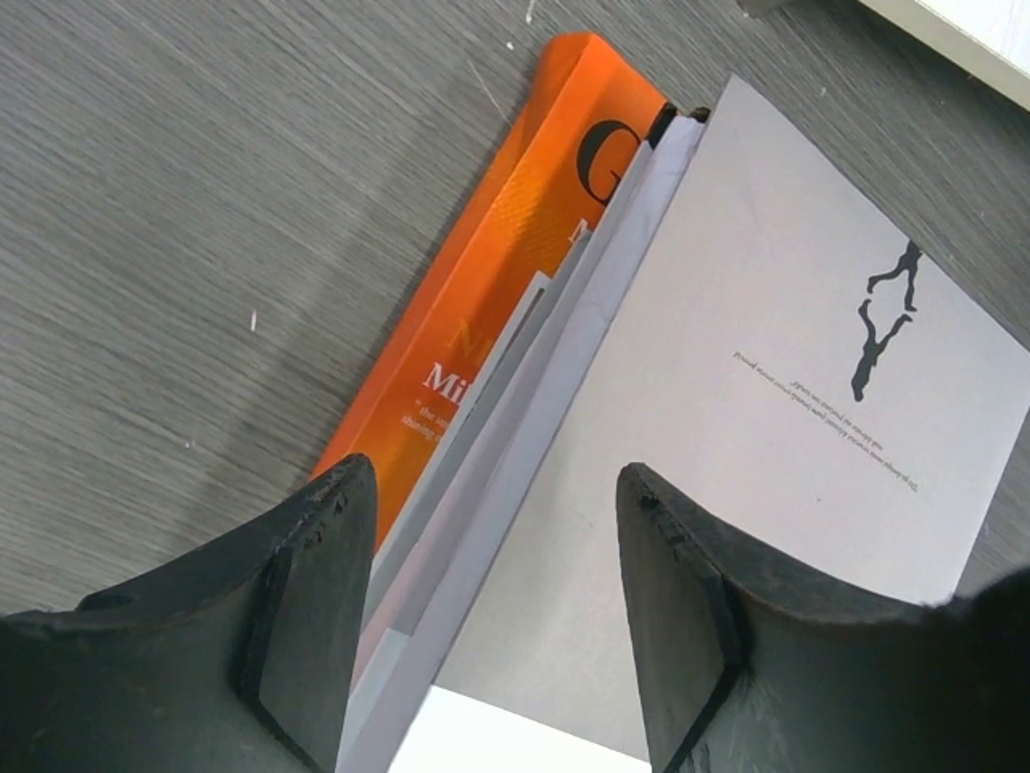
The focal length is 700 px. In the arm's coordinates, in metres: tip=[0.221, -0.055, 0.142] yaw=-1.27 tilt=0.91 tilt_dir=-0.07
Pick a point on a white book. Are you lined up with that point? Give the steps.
White book: pixel (805, 379)
Spot straight below the gripper: (375, 429)
Offset right in the picture ~ 0.112 m
Offset up in the picture ~ 0.018 m
Picture right, in the arm's axes = (cos(yaw), sin(yaw)) = (cos(-1.27), sin(-1.27)) = (0.296, -0.955)
Picture up, in the arm's axes = (-sin(yaw), cos(yaw)) = (0.955, 0.296)
Move = offset right * picture right + offset up * picture up = 0.112 * (0.296, -0.955) + 0.018 * (0.955, 0.296) = (0.050, -0.102) m
New position = tip + move = (0.221, -0.055) + (0.050, -0.102) = (0.271, -0.157) m
Distance to move = sqrt(0.050**2 + (-0.102)**2) = 0.114 m
Lined up (within 0.02 m)? 0.114 >= 0.02, so no
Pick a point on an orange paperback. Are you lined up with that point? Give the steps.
Orange paperback: pixel (546, 189)
Spot straight below the gripper: (375, 429)
Offset right in the picture ~ 0.062 m
Offset up in the picture ~ 0.086 m
Picture right, in the arm's axes = (cos(yaw), sin(yaw)) = (cos(-1.27), sin(-1.27)) = (0.296, -0.955)
Picture up, in the arm's axes = (-sin(yaw), cos(yaw)) = (0.955, 0.296)
Move = offset right * picture right + offset up * picture up = 0.062 * (0.296, -0.955) + 0.086 * (0.955, 0.296) = (0.100, -0.034) m
New position = tip + move = (0.221, -0.055) + (0.100, -0.034) = (0.321, -0.089) m
Distance to move = sqrt(0.100**2 + (-0.034)**2) = 0.106 m
Lined up (within 0.02 m)? 0.106 >= 0.02, so no
